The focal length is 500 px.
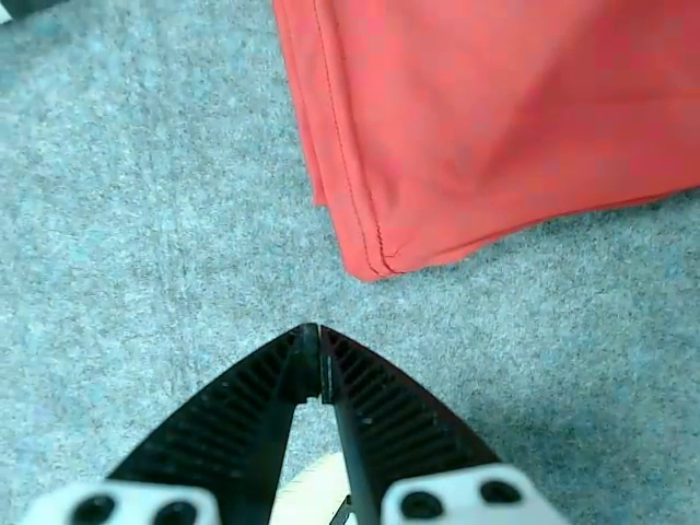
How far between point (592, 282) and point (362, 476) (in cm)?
16.4

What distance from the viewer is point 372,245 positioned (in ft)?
0.666

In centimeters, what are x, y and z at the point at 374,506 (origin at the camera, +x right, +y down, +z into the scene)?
(0.6, 3.8, 7.7)

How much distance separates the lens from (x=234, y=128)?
0.216m

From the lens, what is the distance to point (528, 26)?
0.185 m

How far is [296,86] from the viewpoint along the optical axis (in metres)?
0.204

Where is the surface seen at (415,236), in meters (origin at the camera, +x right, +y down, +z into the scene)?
(0.031, -0.009, 0.198)

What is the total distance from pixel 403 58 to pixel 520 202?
7.2 cm

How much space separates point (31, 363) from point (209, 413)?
19.9 cm

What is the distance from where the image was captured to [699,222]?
20.1 centimetres

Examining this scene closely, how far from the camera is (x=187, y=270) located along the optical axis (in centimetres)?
23.0

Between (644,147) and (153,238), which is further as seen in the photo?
(153,238)

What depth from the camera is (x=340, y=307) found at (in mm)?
225

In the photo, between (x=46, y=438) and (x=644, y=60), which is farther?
(x=46, y=438)

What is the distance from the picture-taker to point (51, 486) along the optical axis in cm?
26.2

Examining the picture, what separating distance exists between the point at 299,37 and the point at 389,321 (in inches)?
4.90
